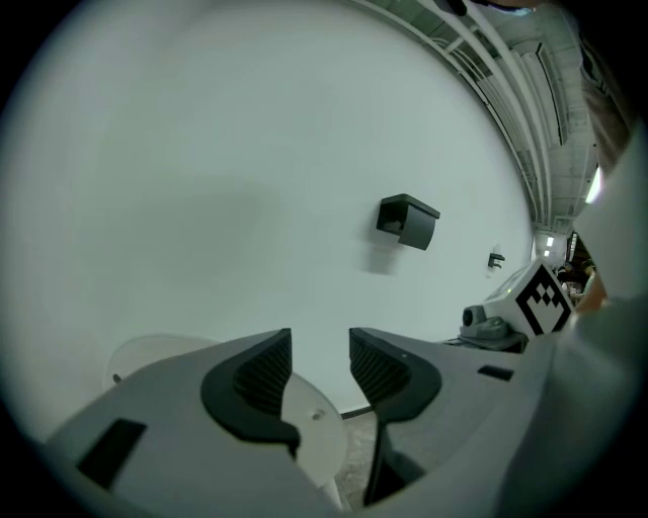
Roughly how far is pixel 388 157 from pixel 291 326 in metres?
0.646

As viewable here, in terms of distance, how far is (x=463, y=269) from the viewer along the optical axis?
682mm

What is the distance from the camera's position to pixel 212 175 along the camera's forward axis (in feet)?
1.049

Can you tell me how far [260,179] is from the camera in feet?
1.177

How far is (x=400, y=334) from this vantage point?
596 millimetres

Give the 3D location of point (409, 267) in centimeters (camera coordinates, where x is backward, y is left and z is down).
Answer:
(-54.5, -32.8, 4.2)

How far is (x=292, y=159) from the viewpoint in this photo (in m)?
0.371

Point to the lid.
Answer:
(316,440)

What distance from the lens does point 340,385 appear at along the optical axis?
551 mm

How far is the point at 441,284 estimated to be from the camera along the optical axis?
63.2cm

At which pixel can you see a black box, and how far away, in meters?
(407, 222), 0.384 meters

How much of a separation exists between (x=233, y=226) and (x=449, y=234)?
851 mm

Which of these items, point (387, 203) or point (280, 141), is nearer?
point (280, 141)

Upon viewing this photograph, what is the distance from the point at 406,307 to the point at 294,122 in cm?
76.8

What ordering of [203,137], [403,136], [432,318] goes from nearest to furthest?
[203,137] → [403,136] → [432,318]

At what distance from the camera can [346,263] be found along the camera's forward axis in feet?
1.526

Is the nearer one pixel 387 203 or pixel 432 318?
pixel 387 203

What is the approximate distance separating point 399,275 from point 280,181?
0.506 metres

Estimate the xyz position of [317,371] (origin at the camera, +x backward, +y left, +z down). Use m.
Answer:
(-0.503, 0.028, 0.442)
